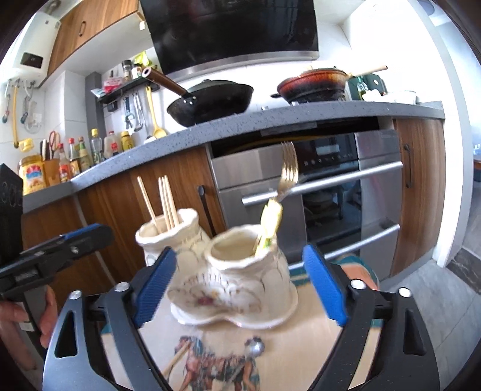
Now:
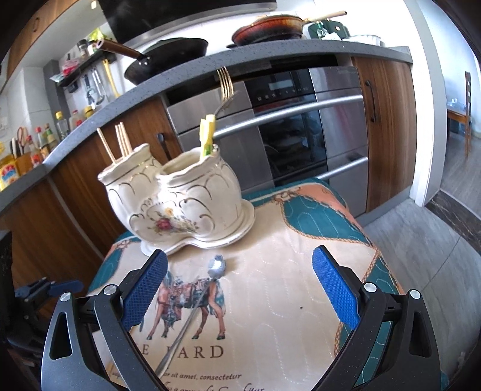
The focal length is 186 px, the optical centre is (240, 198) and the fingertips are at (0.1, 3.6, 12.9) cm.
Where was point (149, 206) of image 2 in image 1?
[193, 285]
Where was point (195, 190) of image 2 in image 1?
[251, 283]
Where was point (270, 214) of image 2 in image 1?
[311, 297]
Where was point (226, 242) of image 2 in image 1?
[268, 326]
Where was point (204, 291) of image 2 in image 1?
[238, 368]
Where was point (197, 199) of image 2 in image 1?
[250, 291]
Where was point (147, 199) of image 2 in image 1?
[192, 277]
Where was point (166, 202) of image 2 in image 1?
[215, 285]
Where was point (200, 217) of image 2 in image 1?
[249, 306]
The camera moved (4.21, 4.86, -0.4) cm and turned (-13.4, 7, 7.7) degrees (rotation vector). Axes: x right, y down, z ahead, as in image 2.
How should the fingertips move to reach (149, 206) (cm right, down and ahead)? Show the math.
In image 1: (193, 285)
Lens distortion: too large to triangulate
Estimated depth ~ 19.9 cm
Right of the camera ~ -10.7 cm
Down from the camera ~ 0.9 cm
Offset = (right, down, depth) - fingertips = (-10.7, 0.9, 19.9) - (0.1, 3.6, 12.9) = (-10.8, -2.7, 7.0) cm
Between the fingers? no
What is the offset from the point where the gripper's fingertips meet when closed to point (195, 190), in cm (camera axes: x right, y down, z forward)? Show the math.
In image 1: (251, 283)
Lens distortion: too large to triangulate
Estimated depth ~ 18.4 cm
Right of the camera = (x - centre x) * depth / focal length = (195 - 240) * 18.4 / 186 = -4.5 cm
Down from the camera = (y - centre y) * depth / focal length = (190 - 198) * 18.4 / 186 = -0.8 cm
Offset = (right, down, depth) - fingertips = (-4.5, -0.8, 18.4) - (0.1, 3.6, 12.9) = (-4.6, -4.4, 5.5) cm
Between the fingers? no
